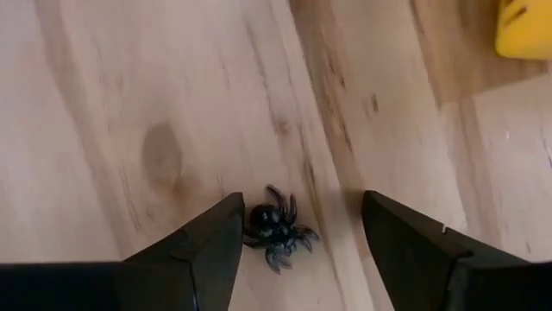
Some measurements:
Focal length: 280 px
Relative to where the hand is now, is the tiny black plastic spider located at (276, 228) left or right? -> left
